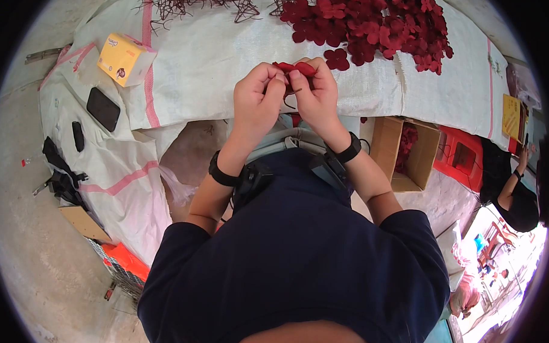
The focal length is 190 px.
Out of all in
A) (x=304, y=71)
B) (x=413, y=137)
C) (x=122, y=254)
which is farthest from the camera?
(x=413, y=137)

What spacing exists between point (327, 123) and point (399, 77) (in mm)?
276

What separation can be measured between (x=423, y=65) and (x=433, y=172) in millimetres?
1248

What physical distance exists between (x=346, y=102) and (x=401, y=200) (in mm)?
1149

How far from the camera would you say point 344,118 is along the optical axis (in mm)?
373

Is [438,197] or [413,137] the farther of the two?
[438,197]

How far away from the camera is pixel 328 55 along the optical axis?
1.003 ft

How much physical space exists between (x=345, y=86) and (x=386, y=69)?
116 mm

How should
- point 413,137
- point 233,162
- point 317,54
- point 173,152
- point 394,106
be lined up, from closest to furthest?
point 233,162
point 317,54
point 394,106
point 413,137
point 173,152

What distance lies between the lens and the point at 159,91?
330mm

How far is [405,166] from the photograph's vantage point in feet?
3.151

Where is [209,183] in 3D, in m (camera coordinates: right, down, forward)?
(-0.105, 0.020, 0.289)

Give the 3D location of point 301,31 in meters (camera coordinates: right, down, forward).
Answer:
(0.053, -0.270, 0.278)

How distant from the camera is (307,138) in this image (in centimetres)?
39.7

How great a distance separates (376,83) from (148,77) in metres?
0.511

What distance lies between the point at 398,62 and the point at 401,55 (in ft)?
0.096

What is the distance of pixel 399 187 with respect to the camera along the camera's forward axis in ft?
2.730

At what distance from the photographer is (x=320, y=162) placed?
27.4 cm

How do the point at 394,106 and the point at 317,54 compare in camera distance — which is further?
the point at 394,106

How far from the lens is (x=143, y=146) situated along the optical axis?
0.555 meters

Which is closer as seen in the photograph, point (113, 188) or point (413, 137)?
point (113, 188)

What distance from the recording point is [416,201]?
1.179 m

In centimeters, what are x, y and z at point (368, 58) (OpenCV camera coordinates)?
(19.0, -23.1, 28.7)
